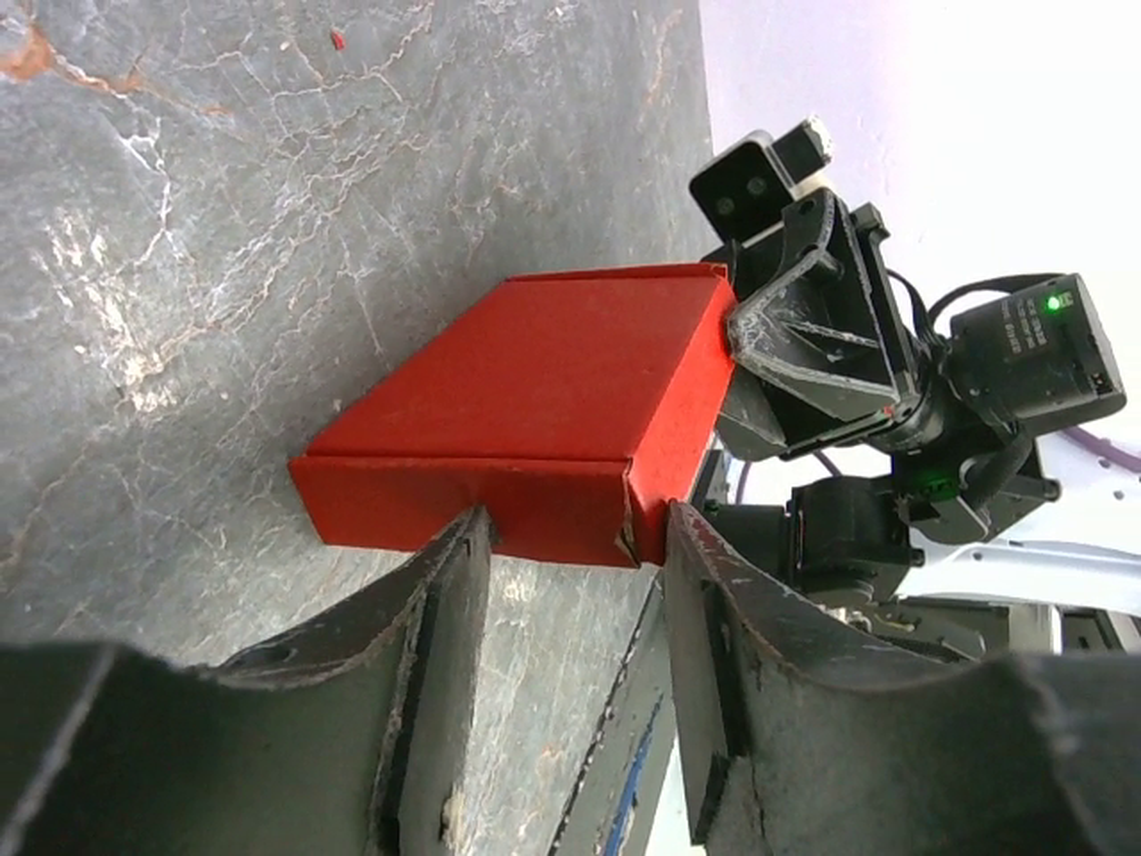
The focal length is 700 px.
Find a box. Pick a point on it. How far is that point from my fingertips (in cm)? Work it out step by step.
Where the fingertips would meet: at (570, 521), depth ≈ 14.9 cm
Box: at (535, 400), depth ≈ 16.5 cm
Forward = object depth − fingertip depth = 16.5 − 14.9 = 1.6 cm
Right of the fingertips ≈ -0.8 cm
Down from the fingertips ≈ -2.6 cm
Distance = √(forward² + right² + down²) = √(1.6² + (-0.8)² + (-2.6)²) = 3.2 cm
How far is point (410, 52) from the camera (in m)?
0.20
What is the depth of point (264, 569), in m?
0.15
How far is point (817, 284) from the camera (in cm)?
27.6
